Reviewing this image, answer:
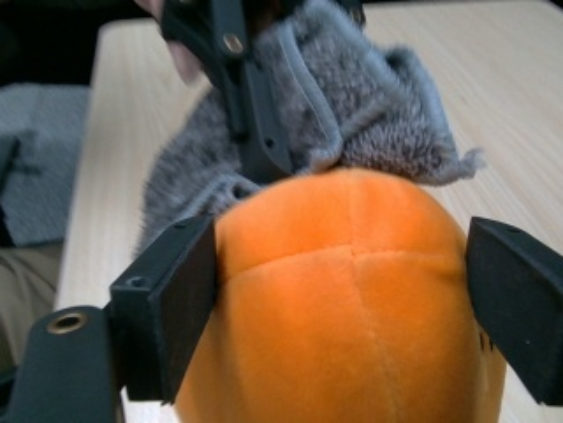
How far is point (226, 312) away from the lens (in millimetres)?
91

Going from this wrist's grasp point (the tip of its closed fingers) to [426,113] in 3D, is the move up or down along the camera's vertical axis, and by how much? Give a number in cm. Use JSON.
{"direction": "up", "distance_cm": 3.5}

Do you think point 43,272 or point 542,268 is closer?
point 542,268

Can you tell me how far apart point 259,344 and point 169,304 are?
0.080ft

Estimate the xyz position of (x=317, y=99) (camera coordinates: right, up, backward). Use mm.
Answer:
(11, 34, -116)

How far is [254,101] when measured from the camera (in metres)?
0.122

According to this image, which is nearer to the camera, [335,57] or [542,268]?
[542,268]

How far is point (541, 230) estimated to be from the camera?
258mm

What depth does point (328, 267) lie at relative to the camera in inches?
3.29

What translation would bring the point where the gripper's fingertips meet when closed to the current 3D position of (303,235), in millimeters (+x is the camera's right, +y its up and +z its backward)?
(-10, 1, 24)

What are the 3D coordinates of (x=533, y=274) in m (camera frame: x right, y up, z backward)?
(0.047, -0.012, -0.069)

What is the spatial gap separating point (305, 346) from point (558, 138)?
35.6 cm

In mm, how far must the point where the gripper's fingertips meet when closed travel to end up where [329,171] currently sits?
19

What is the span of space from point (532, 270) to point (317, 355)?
0.045m

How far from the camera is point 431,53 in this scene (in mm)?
423

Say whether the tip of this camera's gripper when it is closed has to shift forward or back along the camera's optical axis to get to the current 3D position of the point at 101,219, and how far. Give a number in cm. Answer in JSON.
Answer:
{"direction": "forward", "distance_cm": 15.5}

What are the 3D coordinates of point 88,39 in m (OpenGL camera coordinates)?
(-0.591, 0.529, -1.205)

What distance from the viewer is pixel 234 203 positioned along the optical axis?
129mm

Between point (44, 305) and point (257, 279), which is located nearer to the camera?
point (257, 279)

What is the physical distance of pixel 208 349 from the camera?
0.306 feet

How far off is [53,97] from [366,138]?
1.714 m

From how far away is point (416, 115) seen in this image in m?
0.109

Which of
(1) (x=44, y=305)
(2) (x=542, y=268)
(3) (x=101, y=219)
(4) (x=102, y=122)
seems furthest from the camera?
(4) (x=102, y=122)

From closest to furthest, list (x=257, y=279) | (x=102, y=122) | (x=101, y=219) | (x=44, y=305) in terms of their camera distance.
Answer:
1. (x=257, y=279)
2. (x=101, y=219)
3. (x=44, y=305)
4. (x=102, y=122)

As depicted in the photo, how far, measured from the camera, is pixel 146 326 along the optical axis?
0.065m

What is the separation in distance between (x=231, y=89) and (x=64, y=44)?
4.444 feet
